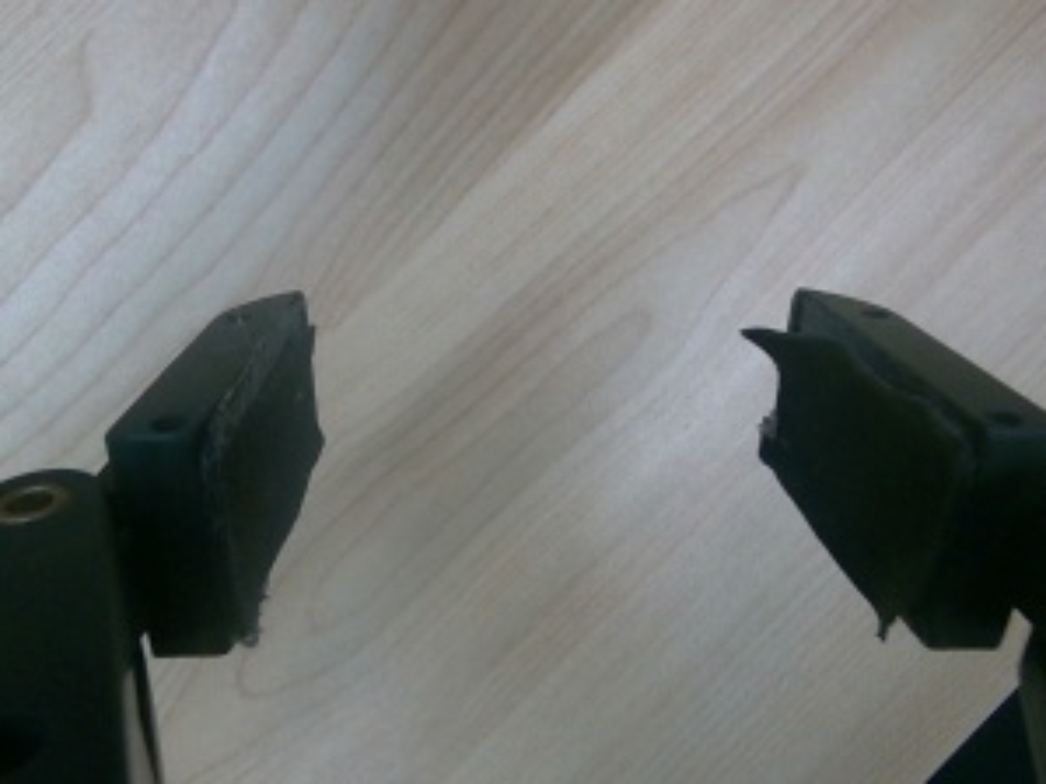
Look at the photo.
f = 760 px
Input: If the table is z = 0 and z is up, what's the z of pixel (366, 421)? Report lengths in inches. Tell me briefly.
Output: It's 0.0 inches up.
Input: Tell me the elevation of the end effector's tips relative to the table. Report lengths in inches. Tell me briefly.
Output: The tips are 2.6 inches up.
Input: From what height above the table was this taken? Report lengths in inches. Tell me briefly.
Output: It's 6.9 inches up.
